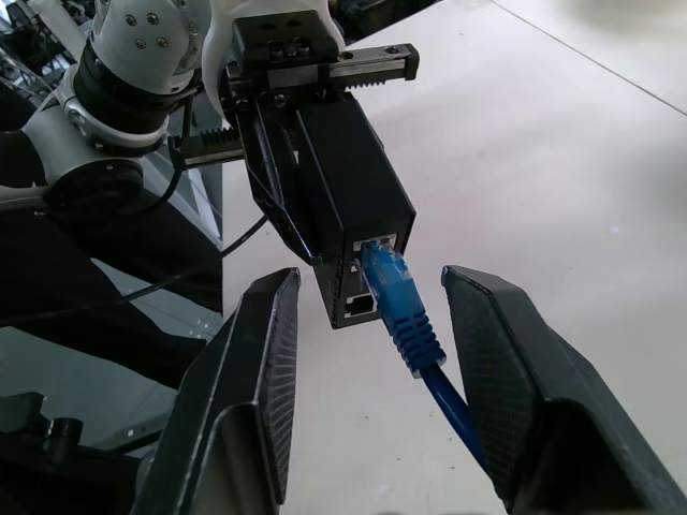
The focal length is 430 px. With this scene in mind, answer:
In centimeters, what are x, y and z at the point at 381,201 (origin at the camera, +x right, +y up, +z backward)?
(1.1, 1.5, -11.0)

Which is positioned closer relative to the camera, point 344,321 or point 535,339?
point 535,339

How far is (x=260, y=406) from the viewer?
0.193 feet

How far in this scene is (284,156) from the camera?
131mm

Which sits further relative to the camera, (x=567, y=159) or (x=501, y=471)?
(x=567, y=159)

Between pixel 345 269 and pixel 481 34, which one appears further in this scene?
pixel 481 34

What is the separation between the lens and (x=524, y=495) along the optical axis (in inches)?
2.63

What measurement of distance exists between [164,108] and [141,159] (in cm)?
4.9

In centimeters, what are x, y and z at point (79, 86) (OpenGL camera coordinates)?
(-14.1, 9.4, -22.9)

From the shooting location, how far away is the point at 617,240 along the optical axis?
0.27 metres

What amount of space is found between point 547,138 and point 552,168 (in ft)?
0.12

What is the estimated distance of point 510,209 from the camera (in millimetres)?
314

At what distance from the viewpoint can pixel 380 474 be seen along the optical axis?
0.23m

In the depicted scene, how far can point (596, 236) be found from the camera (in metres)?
0.27

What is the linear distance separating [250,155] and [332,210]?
0.146ft

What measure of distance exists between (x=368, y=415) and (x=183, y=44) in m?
0.22

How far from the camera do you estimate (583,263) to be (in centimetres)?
26.4

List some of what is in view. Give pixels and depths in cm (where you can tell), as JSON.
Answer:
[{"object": "small black box", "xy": [349, 192], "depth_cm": 11.1}, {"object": "blue Ethernet cable", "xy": [409, 318]}]
